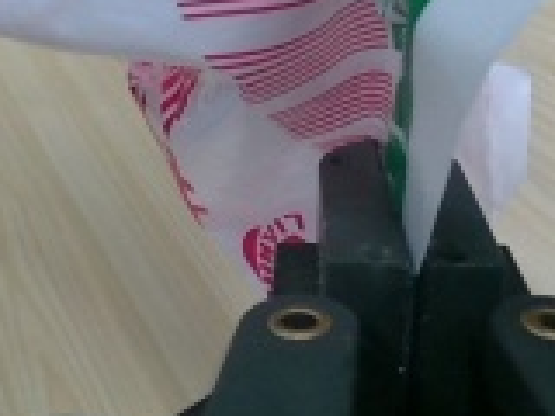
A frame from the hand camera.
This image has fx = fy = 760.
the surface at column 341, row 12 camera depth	9.6 cm
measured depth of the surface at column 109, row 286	31.4 cm
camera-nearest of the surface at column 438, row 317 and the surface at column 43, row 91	the surface at column 438, row 317
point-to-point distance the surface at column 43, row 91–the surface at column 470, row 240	36.5 cm
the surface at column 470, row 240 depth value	8.4 cm
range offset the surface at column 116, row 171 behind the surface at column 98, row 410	8.0 cm
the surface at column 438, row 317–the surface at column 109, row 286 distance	24.9 cm
